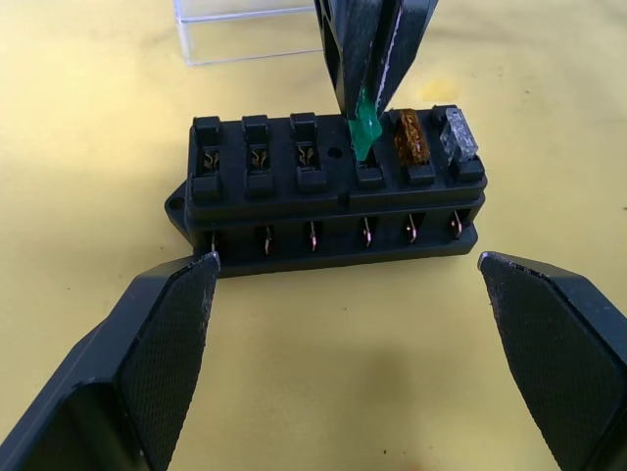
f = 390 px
**Question:** If this picture were projected onto a screen, which side would the grey fuse seen at 458,141 be on for the audience in front: left or right?
**Answer:** right

**Question:** For the grey fuse seen at 458,141 to be deleted by the crop, which half of the frame should be trimmed off, left or right?
**Answer:** right

**Question:** If each were laid down on its own shelf, which would need the shorter shelf, the black fuse box seen at 277,195 or the grey fuse seen at 458,141?
**Answer:** the grey fuse

**Question:** If air were blown at the amber-brown fuse seen at 409,139 from the photo's middle outward, which way would the amber-brown fuse seen at 409,139 be pushed, left or right?
**Answer:** right

**Question:** Pulling the amber-brown fuse seen at 409,139 to centre it in the picture: is the trailing edge its left or right side?
**Answer:** right

